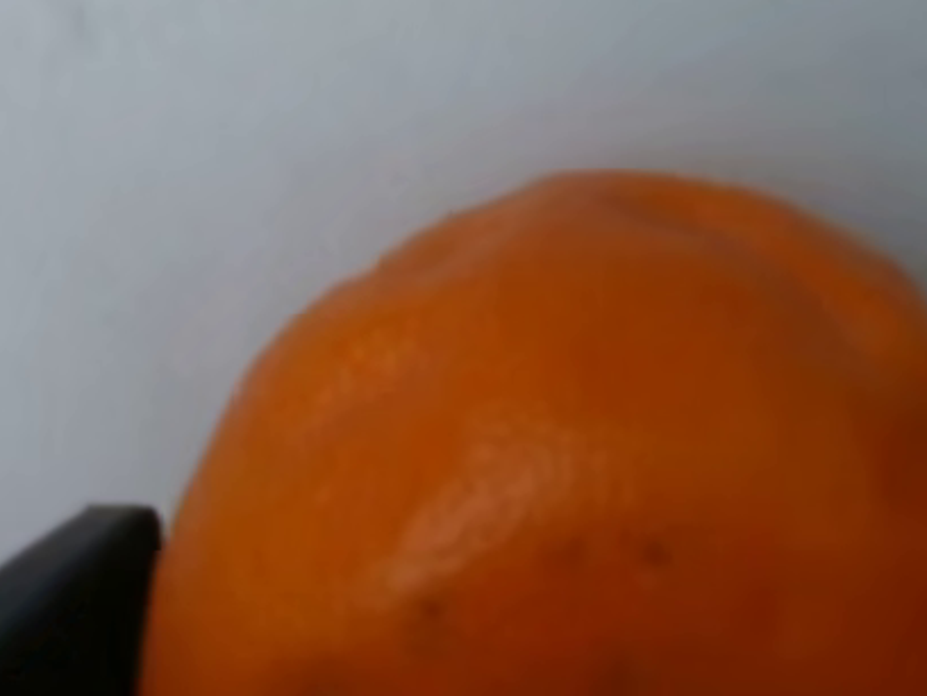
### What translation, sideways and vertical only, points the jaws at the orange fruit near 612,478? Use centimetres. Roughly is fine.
1 centimeter to the left and 3 centimeters up

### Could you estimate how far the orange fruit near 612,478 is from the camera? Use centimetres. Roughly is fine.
8 centimeters

